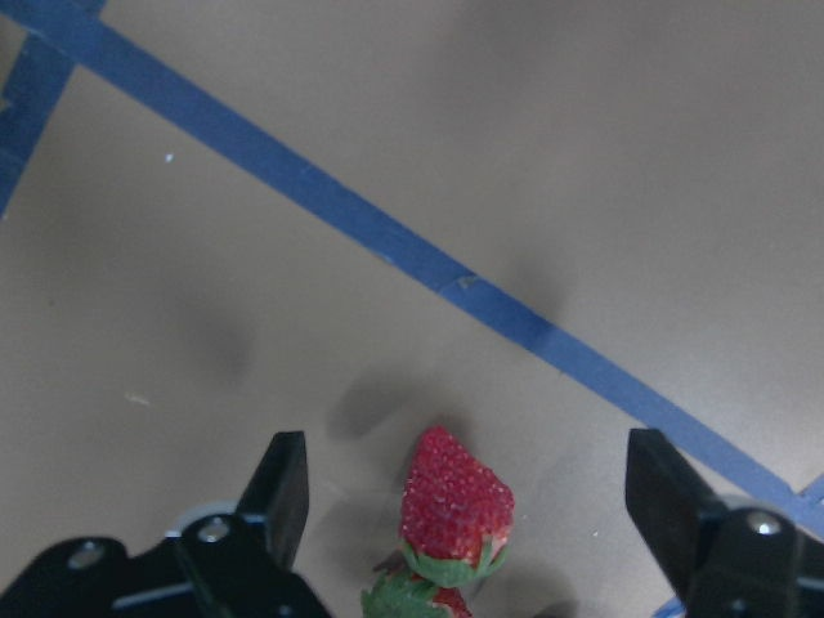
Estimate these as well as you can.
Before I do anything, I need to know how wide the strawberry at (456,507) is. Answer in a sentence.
Edge to edge, the strawberry at (456,507) spans 1.1 in.
